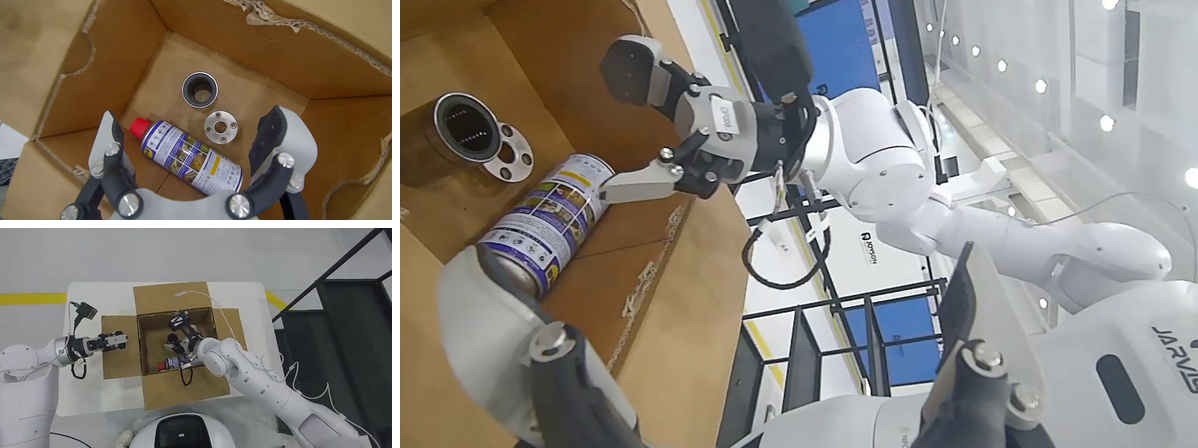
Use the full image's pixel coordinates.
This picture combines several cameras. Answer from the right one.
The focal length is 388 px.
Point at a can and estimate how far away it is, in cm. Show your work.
Position in the image: (549, 219)
Edges: (528, 191), (585, 240)
Span in pixels = sqrt((585 - 528)^2 + (240 - 191)^2) = 75 px
Actual span: about 6.4 cm
Depth = focal length * actual span / span in pixels = 388 * 6.4 / 75 = 33.1 cm
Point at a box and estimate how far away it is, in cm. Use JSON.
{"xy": [549, 0], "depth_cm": 35.9}
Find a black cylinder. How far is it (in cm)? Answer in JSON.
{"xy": [436, 139], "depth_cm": 24.3}
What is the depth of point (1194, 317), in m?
0.33
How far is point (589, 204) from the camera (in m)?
0.37
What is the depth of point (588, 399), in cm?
6.9
